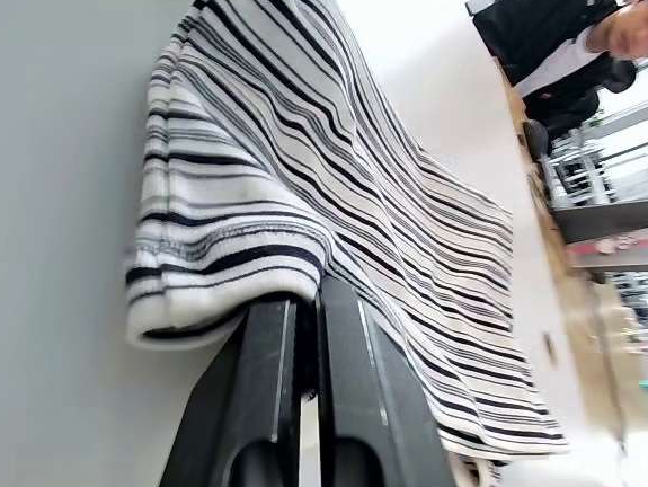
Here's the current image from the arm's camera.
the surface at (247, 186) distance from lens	9.7 cm
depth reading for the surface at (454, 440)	15.4 cm
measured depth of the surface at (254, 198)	9.5 cm
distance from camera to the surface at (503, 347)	24.6 cm
